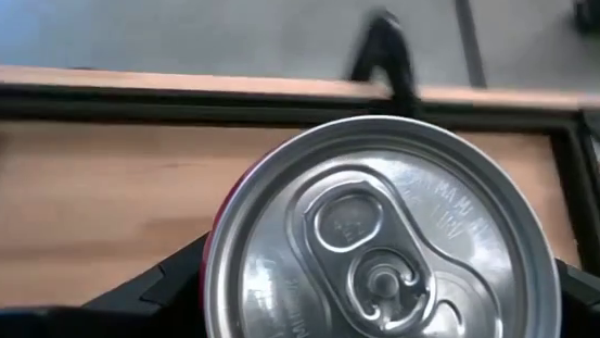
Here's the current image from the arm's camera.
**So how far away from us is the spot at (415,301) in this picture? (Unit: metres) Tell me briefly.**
Its depth is about 0.062 metres.

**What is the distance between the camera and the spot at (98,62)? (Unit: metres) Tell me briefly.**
The depth is 1.234 metres.

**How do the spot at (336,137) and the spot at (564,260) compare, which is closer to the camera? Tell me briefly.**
Should be the spot at (336,137).

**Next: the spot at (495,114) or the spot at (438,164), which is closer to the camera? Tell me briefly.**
The spot at (438,164) is nearer.

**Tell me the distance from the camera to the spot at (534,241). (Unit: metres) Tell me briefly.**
Estimated at 0.065 metres.

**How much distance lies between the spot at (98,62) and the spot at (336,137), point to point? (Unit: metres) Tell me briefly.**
The distance is about 1.397 metres.

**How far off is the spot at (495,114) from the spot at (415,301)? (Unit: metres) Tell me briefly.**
Around 0.259 metres, point to point.

